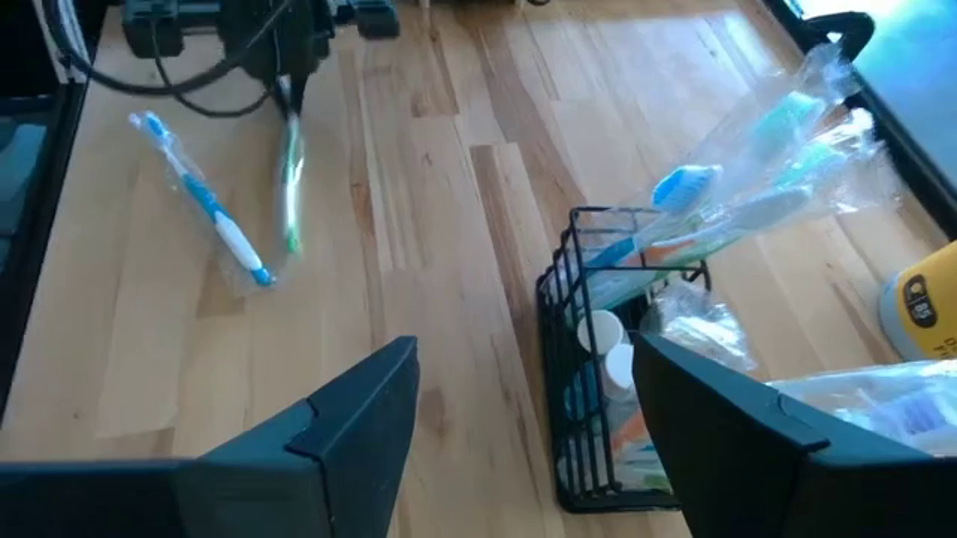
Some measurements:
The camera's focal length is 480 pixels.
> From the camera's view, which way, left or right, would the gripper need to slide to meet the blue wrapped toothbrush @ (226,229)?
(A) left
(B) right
A
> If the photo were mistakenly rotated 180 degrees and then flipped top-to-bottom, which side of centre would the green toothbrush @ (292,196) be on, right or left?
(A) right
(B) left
A
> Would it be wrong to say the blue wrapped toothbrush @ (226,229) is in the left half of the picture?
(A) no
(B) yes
A
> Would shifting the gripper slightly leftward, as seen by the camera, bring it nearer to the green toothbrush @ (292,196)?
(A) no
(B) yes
B
